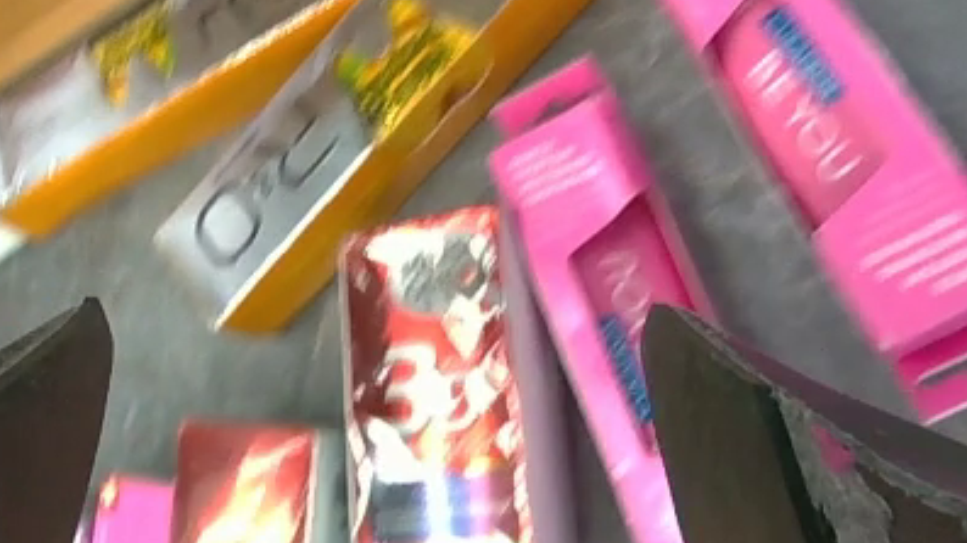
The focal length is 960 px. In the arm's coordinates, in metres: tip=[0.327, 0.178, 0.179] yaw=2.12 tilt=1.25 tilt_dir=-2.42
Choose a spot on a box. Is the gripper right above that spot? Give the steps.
Box: at (931, 269)
Where the gripper would land: (608, 412)
Gap right in the image ≈ 0.083 m
Gap up in the image ≈ 0.029 m
Image right, in the arm's axes = (cos(yaw), sin(yaw)) = (cos(2.12), sin(2.12)) = (-0.522, 0.853)
Image up, in the arm's axes = (-sin(yaw), cos(yaw)) = (-0.853, -0.522)
Move = gap right × image right + gap up × image up = 0.083 × (-0.522, 0.853) + 0.029 × (-0.853, -0.522) = (-0.068, 0.056) m
Target = tip + move = (0.327, 0.178) + (-0.068, 0.056) = (0.259, 0.234) m
Length of the move = √((-0.068)² + 0.056²) = 0.088 m
Lined up (within 0.02 m)? 0.088 ≥ 0.02, so no
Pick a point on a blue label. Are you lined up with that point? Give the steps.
Blue label: at (790, 37)
Where the gripper would land: (608, 412)
Gap right in the image ≈ 0.060 m
Gap up in the image ≈ 0.098 m
Image right, in the arm's axes = (cos(yaw), sin(yaw)) = (cos(2.12), sin(2.12)) = (-0.522, 0.853)
Image up, in the arm's axes = (-sin(yaw), cos(yaw)) = (-0.853, -0.522)
Move = gap right × image right + gap up × image up = 0.060 × (-0.522, 0.853) + 0.098 × (-0.853, -0.522) = (-0.115, 0.000) m
Target = tip + move = (0.327, 0.178) + (-0.115, 0.000) = (0.212, 0.178) m
Length of the move = √((-0.115)² + 0.000²) = 0.115 m
Lined up (within 0.02 m)? 0.115 ≥ 0.02, so no
